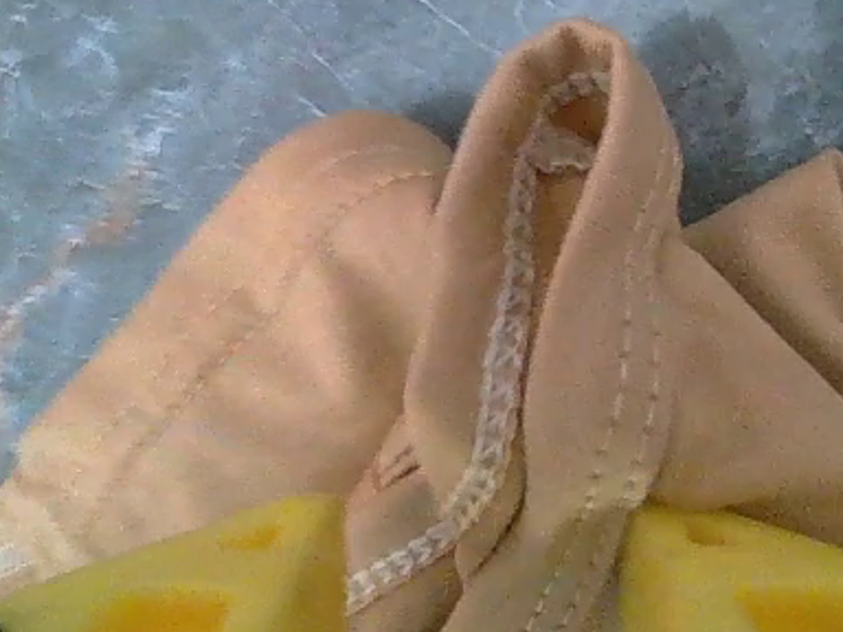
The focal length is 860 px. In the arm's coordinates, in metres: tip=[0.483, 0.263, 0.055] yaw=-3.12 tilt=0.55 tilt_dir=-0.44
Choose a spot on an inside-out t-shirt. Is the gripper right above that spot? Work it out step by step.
Inside-out t-shirt: at (295, 325)
Spot straight below the gripper: (482, 530)
Gap right in the image ≈ -0.033 m
Gap up in the image ≈ 0.016 m
Image right, in the arm's axes = (cos(yaw), sin(yaw)) = (cos(-3.12), sin(-3.12)) = (-1.000, -0.022)
Image up, in the arm's axes = (-sin(yaw), cos(yaw)) = (0.022, -1.000)
Move = gap right * image right + gap up * image up = -0.033 * (-1.000, -0.022) + 0.016 * (0.022, -1.000) = (0.033, -0.015) m
New position = tip + move = (0.483, 0.263) + (0.033, -0.015) = (0.516, 0.248) m
Distance to move = sqrt(0.033^2 + (-0.015)^2) = 0.036 m
Lined up (within 0.02 m)? 0.036 >= 0.02, so no
